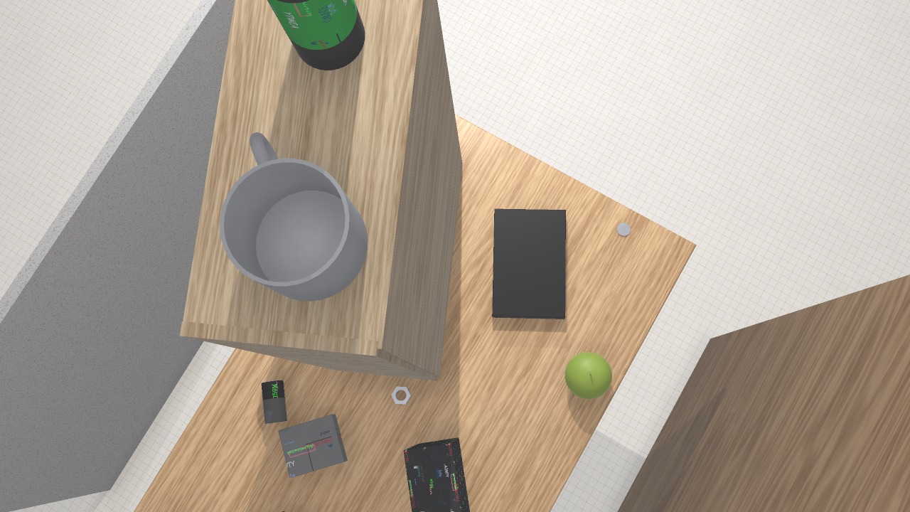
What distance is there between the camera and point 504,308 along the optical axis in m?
1.240

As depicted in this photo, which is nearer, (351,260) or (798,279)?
(351,260)

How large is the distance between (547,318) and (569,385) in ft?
0.372

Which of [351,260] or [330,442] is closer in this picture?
[351,260]

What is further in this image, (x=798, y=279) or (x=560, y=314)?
(x=798, y=279)

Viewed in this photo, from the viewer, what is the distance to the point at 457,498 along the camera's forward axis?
3.367ft

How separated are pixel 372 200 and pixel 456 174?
564 millimetres

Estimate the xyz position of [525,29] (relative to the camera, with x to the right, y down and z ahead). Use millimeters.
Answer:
(174, -564, 2041)

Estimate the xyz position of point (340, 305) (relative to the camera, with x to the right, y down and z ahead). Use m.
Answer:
(-0.089, 0.039, 0.642)

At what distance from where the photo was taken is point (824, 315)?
3.890 feet

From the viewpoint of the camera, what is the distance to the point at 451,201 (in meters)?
1.154

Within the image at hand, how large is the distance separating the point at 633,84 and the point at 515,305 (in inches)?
38.09

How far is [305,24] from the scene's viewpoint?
0.597 meters

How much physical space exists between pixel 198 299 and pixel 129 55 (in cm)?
165.8

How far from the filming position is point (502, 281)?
4.095ft

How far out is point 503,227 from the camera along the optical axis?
1.263m

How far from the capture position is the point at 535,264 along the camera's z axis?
1.250 meters
